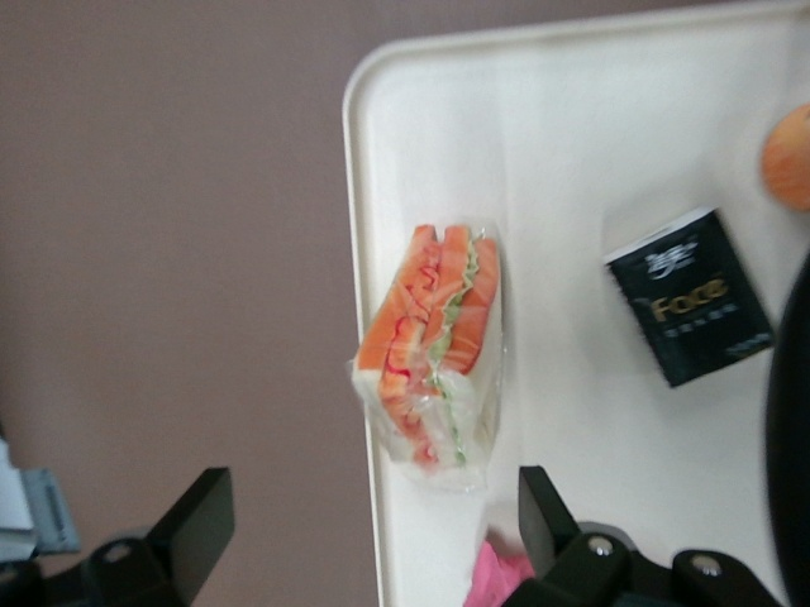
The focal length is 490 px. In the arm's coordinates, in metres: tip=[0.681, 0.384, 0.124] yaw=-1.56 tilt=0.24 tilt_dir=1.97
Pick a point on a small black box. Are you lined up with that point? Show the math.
Small black box: at (690, 297)
Where the gripper would land: (412, 410)
Offset right in the image ≈ 0.118 m
Offset up in the image ≈ 0.036 m
Image right, in the arm's axes = (cos(yaw), sin(yaw)) = (cos(-1.56), sin(-1.56)) = (0.011, -1.000)
Image up, in the arm's axes = (-sin(yaw), cos(yaw)) = (1.000, 0.011)
Move = offset right × image right + offset up × image up = 0.118 × (0.011, -1.000) + 0.036 × (1.000, 0.011) = (0.037, -0.118) m
New position = tip + move = (0.681, 0.384) + (0.037, -0.118) = (0.718, 0.266) m
Distance to move = √(0.037² + (-0.118)²) = 0.124 m
Lined up (within 0.02 m)? 0.124 ≥ 0.02, so no
